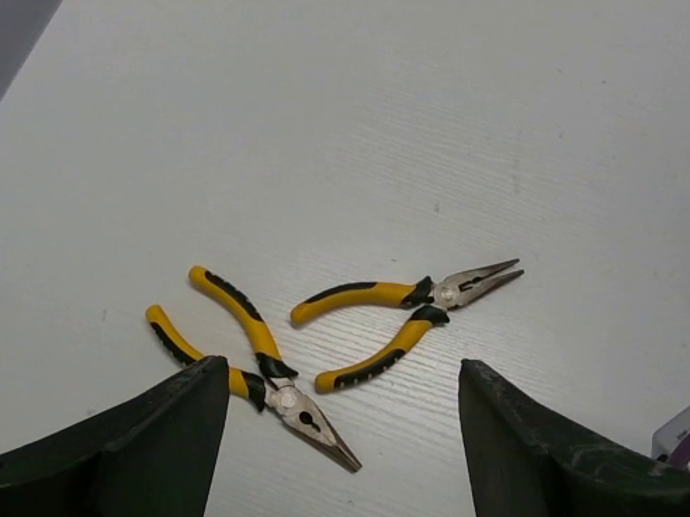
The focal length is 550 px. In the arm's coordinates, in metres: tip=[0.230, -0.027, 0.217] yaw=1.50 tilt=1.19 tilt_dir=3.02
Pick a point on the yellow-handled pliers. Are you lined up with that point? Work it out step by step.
Yellow-handled pliers: at (297, 409)
Where the gripper would land if lowered vertically: (312, 431)
Error right in the image: about -0.009 m
Error up in the image: about 0.013 m
Image right, in the arm's axes = (cos(yaw), sin(yaw)) = (cos(1.50), sin(1.50)) = (0.071, 0.997)
Image up, in the arm's axes = (-sin(yaw), cos(yaw)) = (-0.997, 0.071)
Move = error right * image right + error up * image up = -0.009 * (0.071, 0.997) + 0.013 * (-0.997, 0.071) = (-0.014, -0.008) m
Target = tip + move = (0.230, -0.027) + (-0.014, -0.008) = (0.216, -0.035) m
Distance to move = sqrt((-0.014)^2 + (-0.008)^2) = 0.016 m
Lined up (within 0.02 m)? 0.016 < 0.02, so yes
